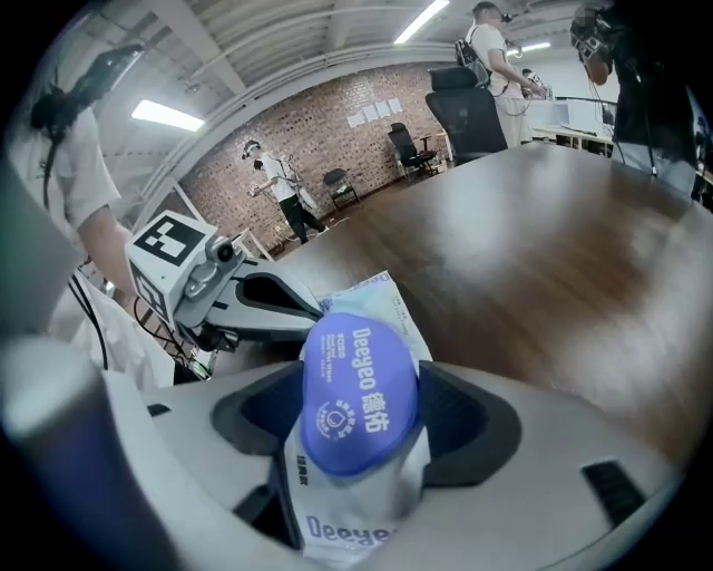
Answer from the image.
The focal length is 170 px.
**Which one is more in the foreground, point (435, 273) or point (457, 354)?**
Point (457, 354).

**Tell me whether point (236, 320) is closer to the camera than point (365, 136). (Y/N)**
Y.

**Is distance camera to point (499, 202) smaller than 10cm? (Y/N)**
N.

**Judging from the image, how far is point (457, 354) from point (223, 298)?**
21cm.

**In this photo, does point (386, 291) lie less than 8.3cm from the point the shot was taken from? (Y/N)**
N.

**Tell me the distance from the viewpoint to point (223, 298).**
13cm.

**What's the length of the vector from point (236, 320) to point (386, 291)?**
13cm.

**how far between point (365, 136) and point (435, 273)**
371cm.

